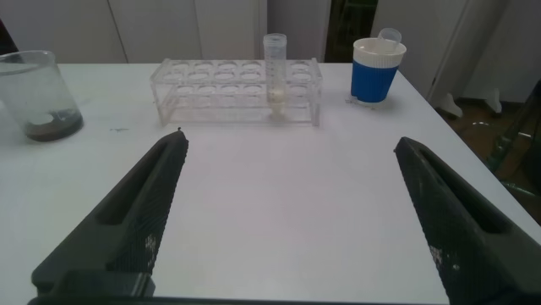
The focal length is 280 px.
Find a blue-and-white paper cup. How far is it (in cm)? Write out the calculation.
Location: (378, 52)
Opposite edges: (376, 102), (380, 33)
Apparent size = √((380 − 376)² + (102 − 33)²) = 69 px
Physical size ≈ 11.4 cm
Distance from the camera = focal length × physical size / apparent size = 280 × 11.4 / 69 = 46.3 cm
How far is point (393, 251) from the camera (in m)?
0.252
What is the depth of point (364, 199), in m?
0.300
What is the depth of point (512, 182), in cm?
124.1
